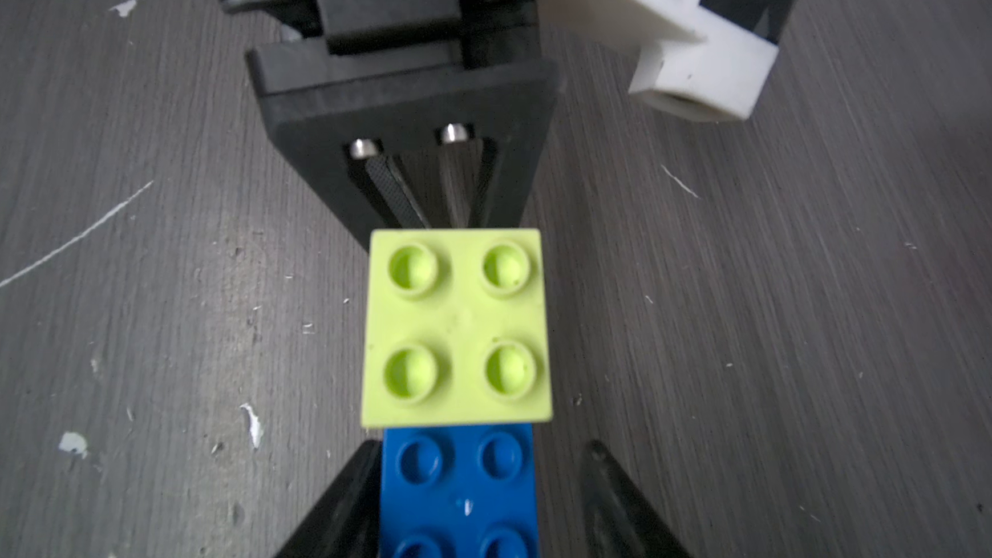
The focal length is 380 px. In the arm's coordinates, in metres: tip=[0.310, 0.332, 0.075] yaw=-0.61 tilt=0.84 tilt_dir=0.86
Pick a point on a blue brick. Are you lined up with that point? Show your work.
Blue brick: pixel (459, 505)
Going straight down, the gripper lands at: (494, 458)
Error right in the image ≈ -0.010 m
Error up in the image ≈ -0.005 m
Image right, in the arm's axes = (cos(yaw), sin(yaw)) = (cos(-0.61), sin(-0.61)) = (0.820, -0.573)
Image up, in the arm's axes = (-sin(yaw), cos(yaw)) = (0.573, 0.820)
Move = error right × image right + error up × image up = -0.010 × (0.820, -0.573) + (-0.005) × (0.573, 0.820) = (-0.011, 0.002) m
Target = tip + move = (0.310, 0.332) + (-0.011, 0.002) = (0.299, 0.334) m
Length of the move = √((-0.011)² + 0.002²) = 0.011 m
Lined up (within 0.02 m)? 0.011 < 0.02, so yes
